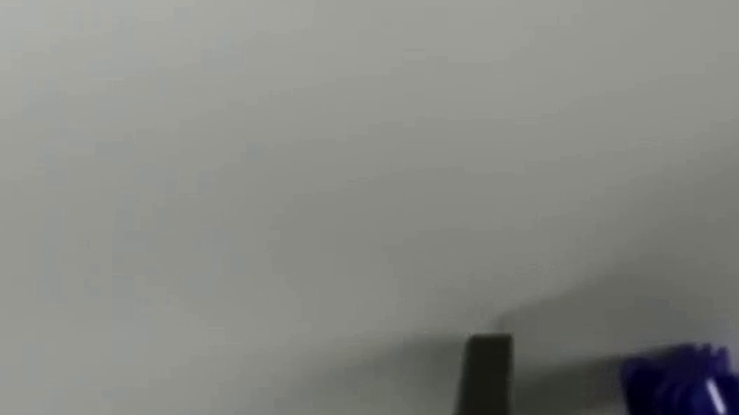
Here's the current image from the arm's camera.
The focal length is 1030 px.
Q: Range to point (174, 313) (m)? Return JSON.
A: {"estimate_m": 0.179}
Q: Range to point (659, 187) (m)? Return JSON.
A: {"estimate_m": 0.149}
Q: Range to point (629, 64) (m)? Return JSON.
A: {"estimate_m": 0.143}
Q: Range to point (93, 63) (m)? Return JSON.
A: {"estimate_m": 0.162}
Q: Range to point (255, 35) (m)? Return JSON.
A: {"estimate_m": 0.155}
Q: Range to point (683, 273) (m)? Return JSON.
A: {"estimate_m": 0.154}
